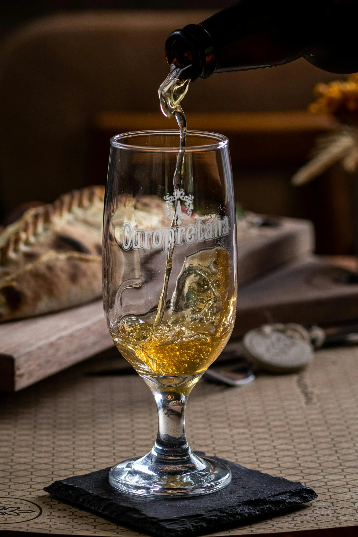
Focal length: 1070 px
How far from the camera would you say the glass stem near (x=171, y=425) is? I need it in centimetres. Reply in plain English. In this image, the depth of the glass stem near (x=171, y=425) is roughly 55.4 cm.
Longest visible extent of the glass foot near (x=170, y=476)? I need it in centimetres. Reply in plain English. At its longest, the glass foot near (x=170, y=476) measures roughly 6.2 cm.
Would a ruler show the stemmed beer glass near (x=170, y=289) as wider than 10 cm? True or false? False.
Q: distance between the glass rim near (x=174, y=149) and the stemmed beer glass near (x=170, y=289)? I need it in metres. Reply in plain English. The direct distance between the glass rim near (x=174, y=149) and the stemmed beer glass near (x=170, y=289) works out to 0.069 m.
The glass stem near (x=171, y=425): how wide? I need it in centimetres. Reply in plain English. The real width of the glass stem near (x=171, y=425) is roughly 1.4 cm.
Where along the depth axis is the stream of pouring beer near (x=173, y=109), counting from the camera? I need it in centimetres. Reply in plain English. The stream of pouring beer near (x=173, y=109) lies at roughly 53.8 cm from the camera.
